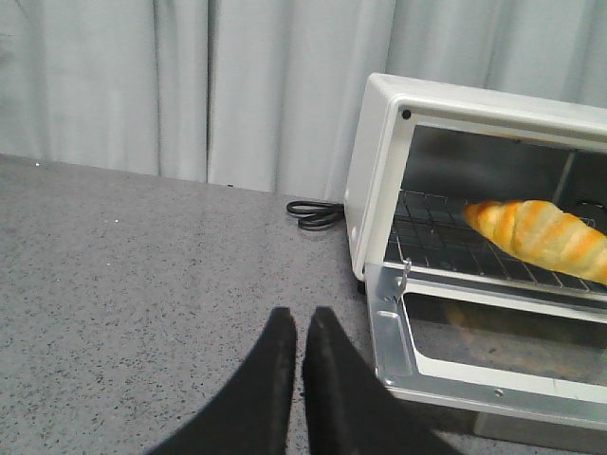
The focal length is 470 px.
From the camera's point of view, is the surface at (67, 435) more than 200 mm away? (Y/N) Y
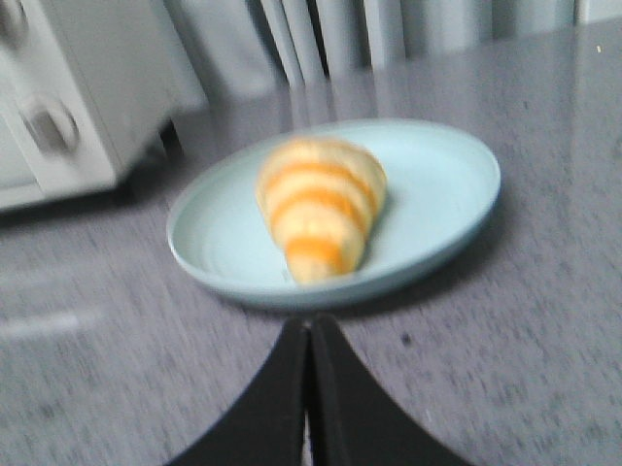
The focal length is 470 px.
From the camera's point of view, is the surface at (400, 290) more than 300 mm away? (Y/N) N
